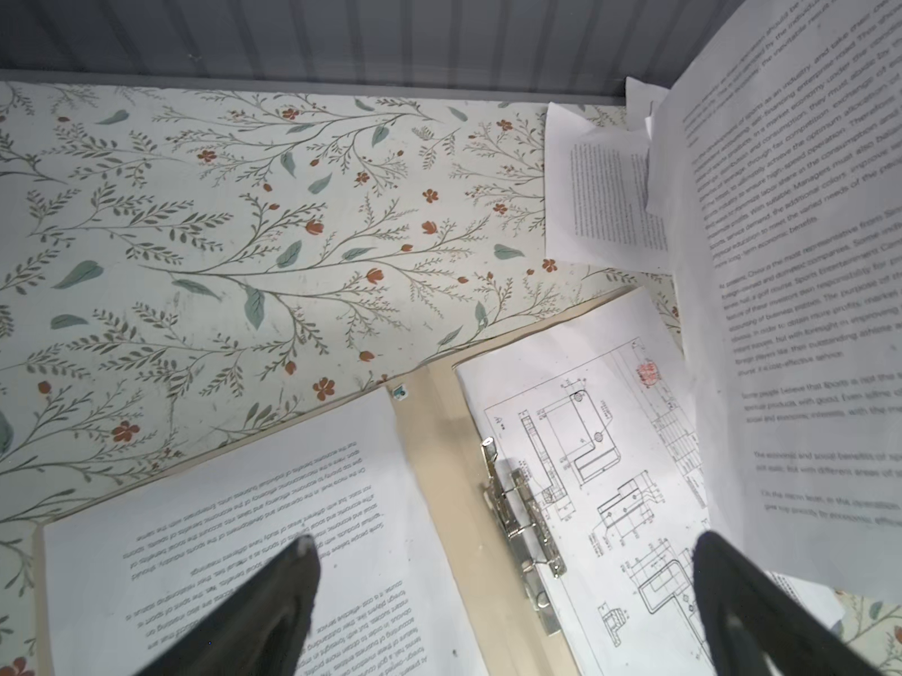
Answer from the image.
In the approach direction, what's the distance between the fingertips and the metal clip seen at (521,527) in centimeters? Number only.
12.7
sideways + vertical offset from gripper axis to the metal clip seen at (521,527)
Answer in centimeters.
right 1.4, then down 14.9
